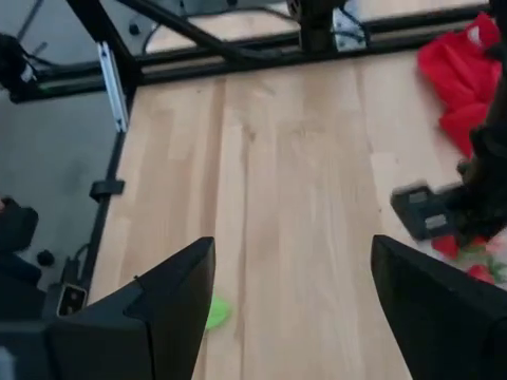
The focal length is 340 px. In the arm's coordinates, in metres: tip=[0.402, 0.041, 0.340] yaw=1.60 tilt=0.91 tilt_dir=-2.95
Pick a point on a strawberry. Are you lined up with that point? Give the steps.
Strawberry: at (480, 268)
Where the gripper would land if lowered vertically: (325, 353)
Gap right in the picture ≈ 0.185 m
Gap up in the picture ≈ 0.084 m
Picture right, in the arm's axes = (cos(yaw), sin(yaw)) = (cos(1.60), sin(1.60)) = (-0.029, 1.000)
Picture up, in the arm's axes = (-sin(yaw), cos(yaw)) = (-1.000, -0.029)
Move = gap right · picture right + gap up · picture up = 0.185 · (-0.029, 1.000) + 0.084 · (-1.000, -0.029) = (-0.089, 0.183) m
Target = tip + move = (0.402, 0.041) + (-0.089, 0.183) = (0.313, 0.224) m
Length of the move = √((-0.089)² + 0.183²) = 0.203 m
Lined up (within 0.02 m)? 0.203 ≥ 0.02, so no
